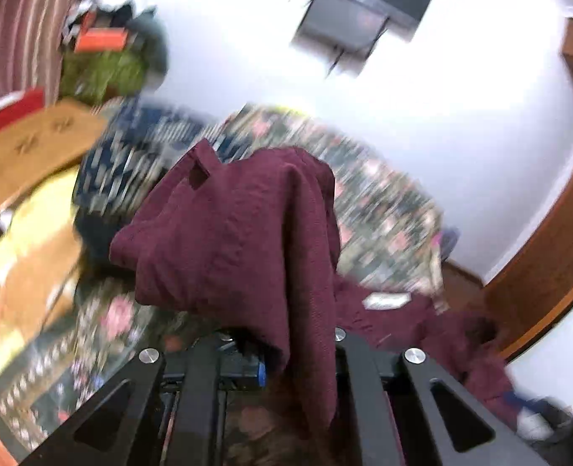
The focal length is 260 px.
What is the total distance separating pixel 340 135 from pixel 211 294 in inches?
29.56

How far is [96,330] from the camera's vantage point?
0.245 metres

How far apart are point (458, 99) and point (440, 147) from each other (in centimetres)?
33.1

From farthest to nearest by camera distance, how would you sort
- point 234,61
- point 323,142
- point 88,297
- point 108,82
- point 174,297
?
1. point 234,61
2. point 108,82
3. point 323,142
4. point 88,297
5. point 174,297

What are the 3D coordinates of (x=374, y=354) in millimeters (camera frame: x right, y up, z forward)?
(29, -40, 75)

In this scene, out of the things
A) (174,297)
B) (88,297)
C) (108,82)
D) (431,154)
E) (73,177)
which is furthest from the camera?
(431,154)

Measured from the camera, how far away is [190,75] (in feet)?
4.165

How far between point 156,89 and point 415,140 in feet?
5.443

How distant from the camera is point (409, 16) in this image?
859mm

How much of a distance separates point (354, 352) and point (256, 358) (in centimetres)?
3.1

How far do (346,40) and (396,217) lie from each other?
3.171ft

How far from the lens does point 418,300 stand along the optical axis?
0.347 m

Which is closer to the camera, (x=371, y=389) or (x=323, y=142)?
(x=371, y=389)

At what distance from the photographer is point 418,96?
1.167 m

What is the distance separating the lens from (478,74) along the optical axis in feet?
3.224

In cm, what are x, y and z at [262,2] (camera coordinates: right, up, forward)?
(-12.5, 124.3, 97.7)

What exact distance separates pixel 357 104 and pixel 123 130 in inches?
53.31

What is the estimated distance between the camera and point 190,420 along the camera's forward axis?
4.6 cm

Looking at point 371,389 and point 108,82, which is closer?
point 371,389

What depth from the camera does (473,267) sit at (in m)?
1.798

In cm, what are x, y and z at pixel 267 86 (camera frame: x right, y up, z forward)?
(-10.4, 82.0, 128.1)

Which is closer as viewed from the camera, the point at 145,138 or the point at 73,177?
the point at 145,138

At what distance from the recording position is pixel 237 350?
7.9 cm
